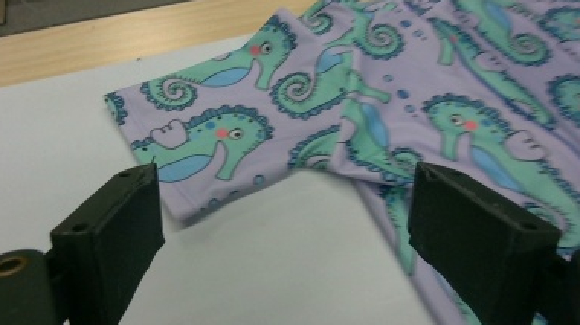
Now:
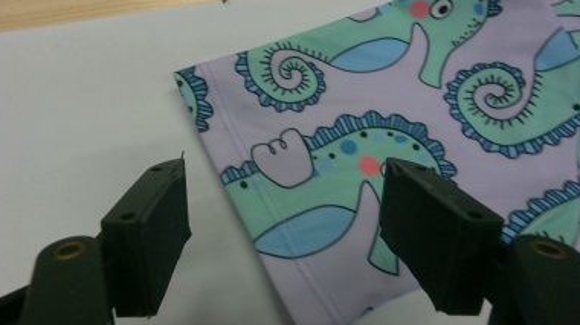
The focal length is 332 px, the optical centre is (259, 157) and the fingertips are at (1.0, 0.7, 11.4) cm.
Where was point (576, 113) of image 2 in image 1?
[341, 93]
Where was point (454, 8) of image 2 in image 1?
[273, 47]
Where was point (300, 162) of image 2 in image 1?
[180, 135]
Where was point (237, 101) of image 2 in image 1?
[142, 107]
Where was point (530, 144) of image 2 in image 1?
[314, 110]
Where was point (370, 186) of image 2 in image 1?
[221, 143]
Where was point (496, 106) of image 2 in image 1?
[297, 94]
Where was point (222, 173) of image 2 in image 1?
[131, 144]
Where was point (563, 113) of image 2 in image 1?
[334, 93]
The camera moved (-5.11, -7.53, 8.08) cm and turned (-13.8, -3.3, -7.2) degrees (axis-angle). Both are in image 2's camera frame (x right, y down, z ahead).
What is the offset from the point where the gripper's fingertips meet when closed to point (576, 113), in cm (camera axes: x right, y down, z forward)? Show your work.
Same point in image 1: (341, 93)
Lens distortion: small
With the camera's turn undone = (341, 93) rotated by (13.8, 3.3, 7.2) degrees = (382, 16)
Shift in x = 382 - 576 = -194 px
Pixels from centre = 382 - 259 = 123 px
Depth = (focal length * move right - pixels from centre * move ahead) / shift = (332 * (-5.11) - 123 * 8.08) / (-194) = (-1696.52 - 993.84) / (-194) = -2690.36 / (-194) = 13.9 cm
Right of the camera = (x - centre x) * depth / focal length = (576 - 259) * 13.9 / 332 = 13.3 cm
Down from the camera = (y - centre y) * depth / focal length = (113 - 157) * 13.9 / 332 = -1.8 cm
Offset = (right, down, depth) - fingertips = (13.3, -1.8, 13.9) - (1.0, 0.7, 11.4) = (12.3, -2.5, 2.5) cm
Between the fingers? no
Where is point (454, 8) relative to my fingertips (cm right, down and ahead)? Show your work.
Same point in image 1: (273, 47)
Lens distortion: small
With the camera's turn undone = (273, 47) rotated by (13.8, 3.3, 7.2) degrees = (316, -48)
Shift in x = 316 - 454 = -138 px
Pixels from centre = 316 - 259 = 57 px
Depth = (focal length * move right - pixels from centre * move ahead) / shift = (332 * (-5.11) - 57 * 8.08) / (-138) = (-1696.52 - 460.56) / (-138) = -2157.08 / (-138) = 15.6 cm
Right of the camera: about 9.2 cm
Down from the camera: about -7.2 cm
Offset = (right, down, depth) - fingertips = (9.2, -7.2, 15.6) - (1.0, 0.7, 11.4) = (8.2, -7.9, 4.2) cm
Between the fingers? no
